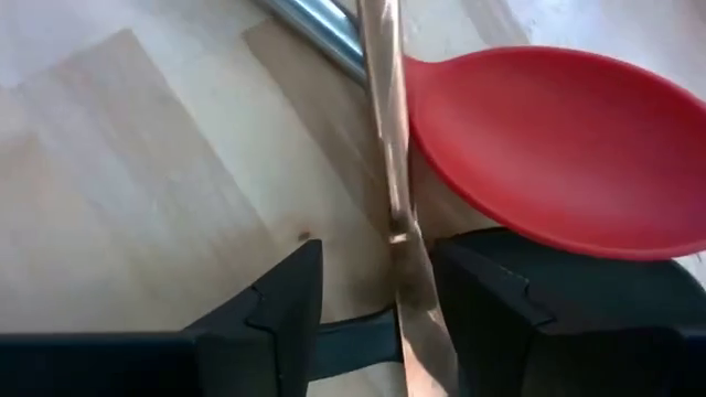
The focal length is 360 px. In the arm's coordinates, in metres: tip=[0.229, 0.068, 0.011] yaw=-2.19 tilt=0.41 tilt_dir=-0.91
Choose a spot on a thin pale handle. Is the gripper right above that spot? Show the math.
Thin pale handle: pixel (393, 165)
Going straight down, the gripper lands at: (371, 247)
Gap right in the picture ≈ 0.003 m
Gap up in the picture ≈ 0.028 m
Picture right, in the arm's axes = (cos(yaw), sin(yaw)) = (cos(-2.19), sin(-2.19)) = (-0.580, -0.814)
Picture up, in the arm's axes = (-sin(yaw), cos(yaw)) = (0.814, -0.580)
Move = gap right × picture right + gap up × picture up = 0.003 × (-0.580, -0.814) + 0.028 × (0.814, -0.580) = (0.021, -0.019) m
Target = tip + move = (0.229, 0.068) + (0.021, -0.019) = (0.250, 0.049) m
Length of the move = √(0.021² + (-0.019)²) = 0.028 m
Lined up (within 0.02 m)? 0.028 ≥ 0.02, so no
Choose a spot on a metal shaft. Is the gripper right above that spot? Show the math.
Metal shaft: pixel (314, 27)
Going straight down, the gripper lands at: (371, 247)
Gap right in the picture ≈ -0.021 m
Gap up in the picture ≈ 0.080 m
Picture right, in the arm's axes = (cos(yaw), sin(yaw)) = (cos(-2.19), sin(-2.19)) = (-0.580, -0.814)
Picture up, in the arm's axes = (-sin(yaw), cos(yaw)) = (0.814, -0.580)
Move = gap right × picture right + gap up × picture up = -0.021 × (-0.580, -0.814) + 0.080 × (0.814, -0.580) = (0.077, -0.029) m
Target = tip + move = (0.229, 0.068) + (0.077, -0.029) = (0.306, 0.039) m
Length of the move = √(0.077² + (-0.029)²) = 0.082 m
Lined up (within 0.02 m)? 0.082 ≥ 0.02, so no
